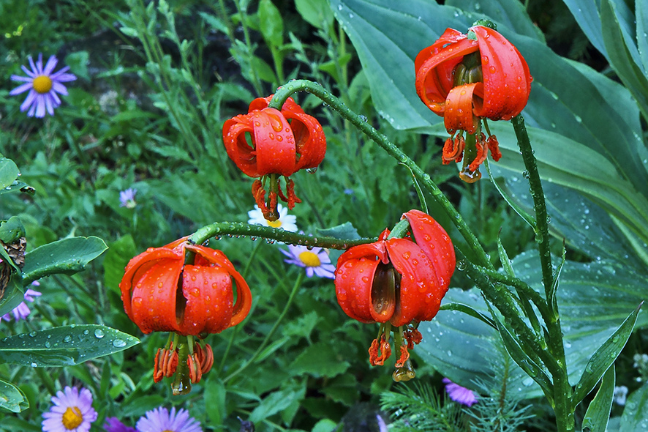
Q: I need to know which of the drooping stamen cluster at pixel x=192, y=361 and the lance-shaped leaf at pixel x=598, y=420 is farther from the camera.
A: lance-shaped leaf
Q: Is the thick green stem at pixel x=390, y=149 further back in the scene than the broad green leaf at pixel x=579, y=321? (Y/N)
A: N.
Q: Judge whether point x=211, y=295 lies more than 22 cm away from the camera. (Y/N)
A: Y.
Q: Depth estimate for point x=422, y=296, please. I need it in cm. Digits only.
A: 33.5
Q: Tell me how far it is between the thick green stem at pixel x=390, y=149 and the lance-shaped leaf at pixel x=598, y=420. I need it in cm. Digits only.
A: 15.5
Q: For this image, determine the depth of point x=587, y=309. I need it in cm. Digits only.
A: 58.8
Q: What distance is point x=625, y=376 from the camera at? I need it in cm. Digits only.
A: 69.4
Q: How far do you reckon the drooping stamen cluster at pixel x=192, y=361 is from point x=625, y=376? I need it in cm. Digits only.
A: 41.4
